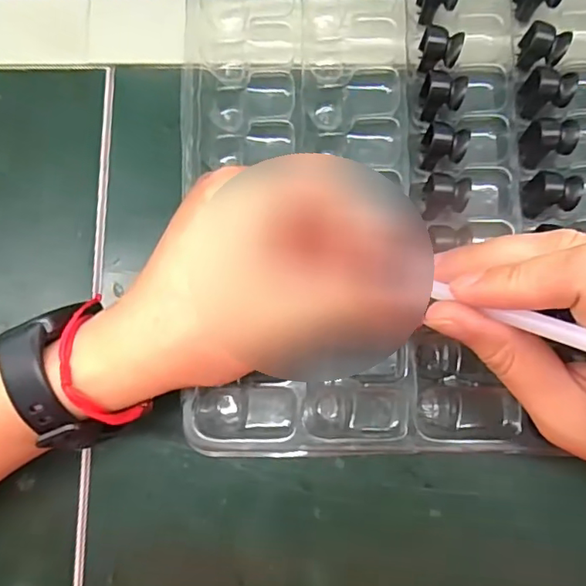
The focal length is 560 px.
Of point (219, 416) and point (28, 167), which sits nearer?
point (219, 416)

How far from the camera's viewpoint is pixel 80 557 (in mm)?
278

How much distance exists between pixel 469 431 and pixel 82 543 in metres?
0.19

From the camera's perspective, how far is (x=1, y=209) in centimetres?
51.6

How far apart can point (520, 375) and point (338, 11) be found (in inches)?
8.11

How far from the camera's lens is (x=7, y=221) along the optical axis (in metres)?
0.52

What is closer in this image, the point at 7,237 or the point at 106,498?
the point at 106,498

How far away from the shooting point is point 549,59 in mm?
256

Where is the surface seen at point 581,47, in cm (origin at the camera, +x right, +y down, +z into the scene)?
(14.0, -11.9, 26.3)

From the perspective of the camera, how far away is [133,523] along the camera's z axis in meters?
0.28

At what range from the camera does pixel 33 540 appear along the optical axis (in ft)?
0.93

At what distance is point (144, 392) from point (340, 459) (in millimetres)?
109

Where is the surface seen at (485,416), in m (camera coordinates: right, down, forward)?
(0.088, 0.056, 0.252)

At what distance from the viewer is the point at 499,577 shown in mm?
276

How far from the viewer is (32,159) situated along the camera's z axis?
52.6cm

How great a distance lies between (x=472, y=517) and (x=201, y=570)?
0.14m

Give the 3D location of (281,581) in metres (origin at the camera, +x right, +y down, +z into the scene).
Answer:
(-0.005, 0.136, 0.266)

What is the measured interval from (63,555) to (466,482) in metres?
0.20

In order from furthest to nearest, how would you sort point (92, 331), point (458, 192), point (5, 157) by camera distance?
point (5, 157) > point (458, 192) > point (92, 331)

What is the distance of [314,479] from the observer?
10.66 inches

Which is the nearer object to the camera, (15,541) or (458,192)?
(458,192)

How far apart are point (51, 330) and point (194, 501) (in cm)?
11.9

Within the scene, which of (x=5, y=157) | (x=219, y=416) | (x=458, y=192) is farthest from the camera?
(x=5, y=157)
